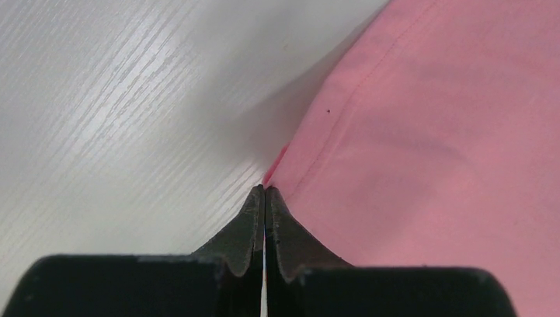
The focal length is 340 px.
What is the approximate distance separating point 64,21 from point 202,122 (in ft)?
0.250

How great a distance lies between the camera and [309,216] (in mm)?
198

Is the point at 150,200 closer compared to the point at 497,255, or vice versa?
the point at 150,200

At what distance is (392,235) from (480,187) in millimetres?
64

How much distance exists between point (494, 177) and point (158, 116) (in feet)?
0.680

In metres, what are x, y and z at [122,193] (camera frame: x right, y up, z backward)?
(-0.084, -0.019, -0.176)

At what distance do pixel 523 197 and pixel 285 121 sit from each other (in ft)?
0.565

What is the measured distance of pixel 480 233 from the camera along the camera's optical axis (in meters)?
0.230

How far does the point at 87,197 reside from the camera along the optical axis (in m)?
0.173

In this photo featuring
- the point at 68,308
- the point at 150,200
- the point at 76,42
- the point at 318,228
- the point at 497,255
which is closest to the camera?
the point at 68,308

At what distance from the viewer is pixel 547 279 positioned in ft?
0.839

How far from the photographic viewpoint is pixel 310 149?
0.187 meters

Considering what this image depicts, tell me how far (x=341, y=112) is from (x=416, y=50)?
0.052 m

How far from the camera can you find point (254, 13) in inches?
6.35

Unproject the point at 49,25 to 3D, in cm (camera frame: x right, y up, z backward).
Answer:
(-10.4, 6.0, -14.5)

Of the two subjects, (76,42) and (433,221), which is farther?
(433,221)

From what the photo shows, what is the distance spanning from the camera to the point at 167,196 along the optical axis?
0.182m

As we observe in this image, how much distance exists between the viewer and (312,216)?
7.81 inches

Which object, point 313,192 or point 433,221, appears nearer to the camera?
point 313,192

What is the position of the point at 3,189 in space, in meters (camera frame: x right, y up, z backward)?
(-0.139, -0.016, -0.162)

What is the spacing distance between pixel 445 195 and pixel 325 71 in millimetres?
110

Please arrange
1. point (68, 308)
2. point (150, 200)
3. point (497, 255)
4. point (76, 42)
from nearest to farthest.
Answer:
point (68, 308) < point (76, 42) < point (150, 200) < point (497, 255)

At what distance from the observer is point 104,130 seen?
0.538 feet
